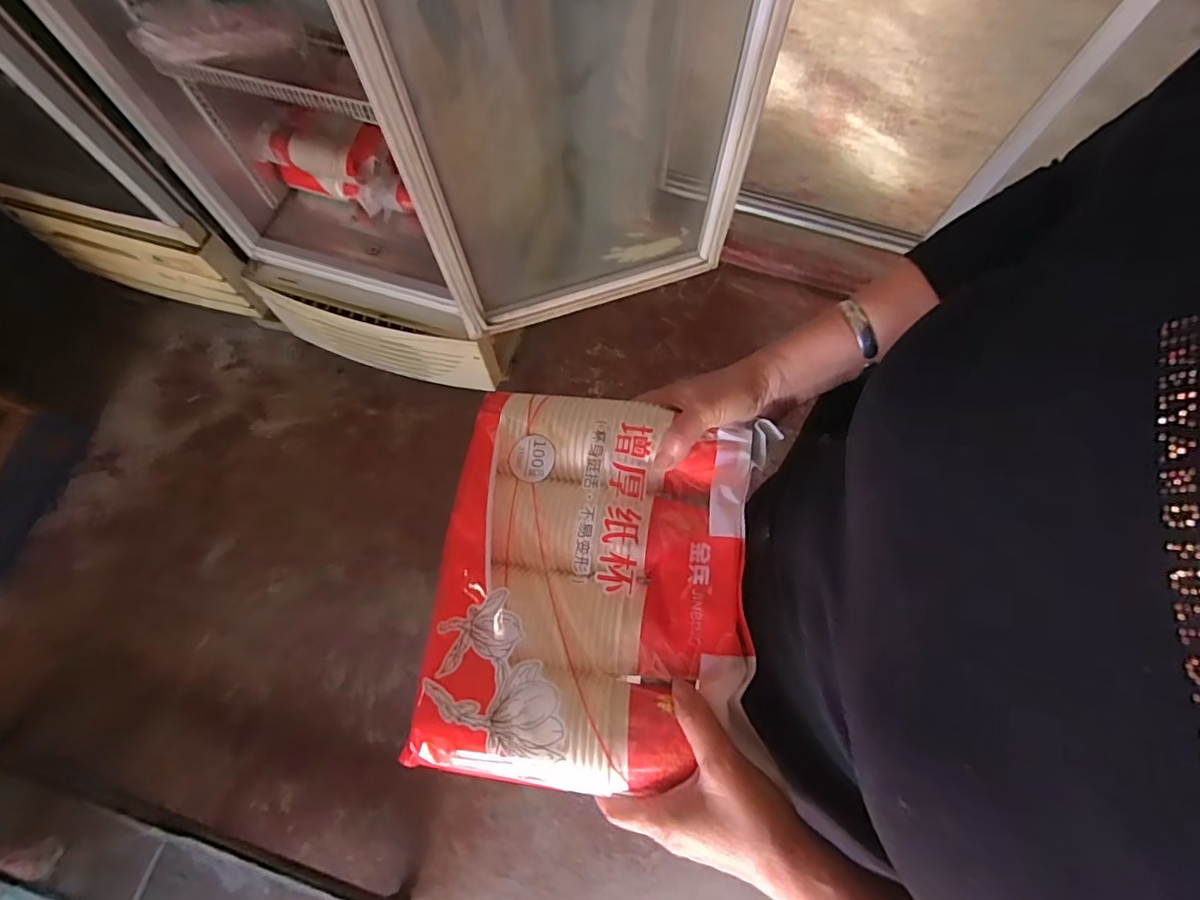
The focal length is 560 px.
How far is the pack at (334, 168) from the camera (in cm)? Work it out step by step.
Edge pixels: (254, 141), (409, 194)
Physical span ≈ 33.1 cm
Span in the image = √((409 − 254)² + (194 − 141)²) = 164 px
Distance from the camera = focal length × physical span / span in the image = 560 × 33.1 / 164 = 113.0 cm
